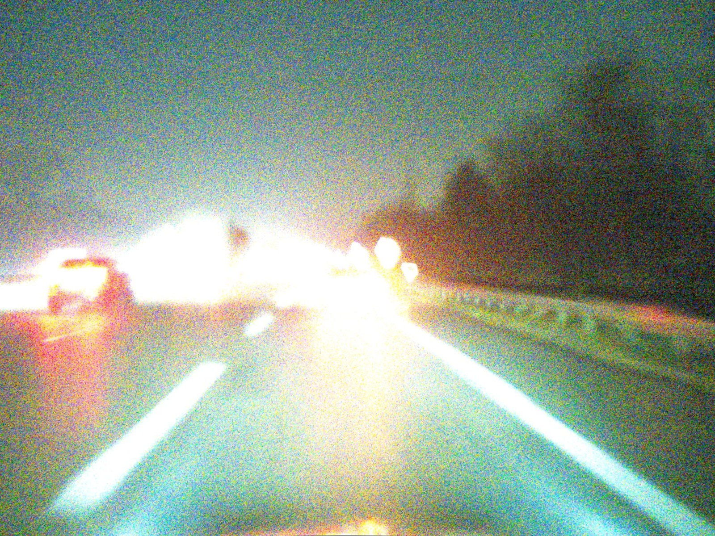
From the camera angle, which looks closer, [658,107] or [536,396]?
[536,396]

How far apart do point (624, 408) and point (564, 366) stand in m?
3.39

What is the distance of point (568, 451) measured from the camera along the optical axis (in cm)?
631

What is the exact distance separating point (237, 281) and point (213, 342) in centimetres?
3807

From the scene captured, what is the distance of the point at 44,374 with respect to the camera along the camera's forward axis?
982cm

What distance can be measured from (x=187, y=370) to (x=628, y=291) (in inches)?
647

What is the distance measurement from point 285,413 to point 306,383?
1.83 m

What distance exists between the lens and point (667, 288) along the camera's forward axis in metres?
19.8

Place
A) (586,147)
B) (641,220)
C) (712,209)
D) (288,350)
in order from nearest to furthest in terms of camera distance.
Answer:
(288,350) < (712,209) < (641,220) < (586,147)

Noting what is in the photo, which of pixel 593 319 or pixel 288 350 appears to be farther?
pixel 593 319

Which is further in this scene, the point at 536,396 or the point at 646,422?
the point at 536,396

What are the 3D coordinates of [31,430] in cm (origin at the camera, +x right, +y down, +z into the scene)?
(-300, 143, 658)

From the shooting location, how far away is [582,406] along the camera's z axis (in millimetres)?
8055

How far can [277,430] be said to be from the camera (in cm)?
674

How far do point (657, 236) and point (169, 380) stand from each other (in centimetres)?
1501

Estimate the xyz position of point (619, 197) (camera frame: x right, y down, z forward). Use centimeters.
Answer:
(780, -201, 2165)

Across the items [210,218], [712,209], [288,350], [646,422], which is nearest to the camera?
[646,422]

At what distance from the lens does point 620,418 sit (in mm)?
7437

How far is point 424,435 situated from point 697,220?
44.3ft

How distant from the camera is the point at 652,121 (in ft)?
71.0

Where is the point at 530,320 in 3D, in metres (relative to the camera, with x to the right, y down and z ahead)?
(4.67, 1.35, 19.67)

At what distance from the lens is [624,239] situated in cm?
2153

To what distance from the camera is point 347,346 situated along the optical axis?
13.5 metres
